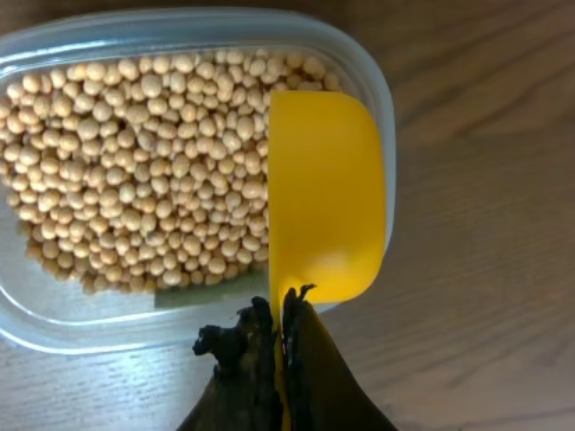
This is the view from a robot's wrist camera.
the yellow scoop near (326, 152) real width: 0.028 m
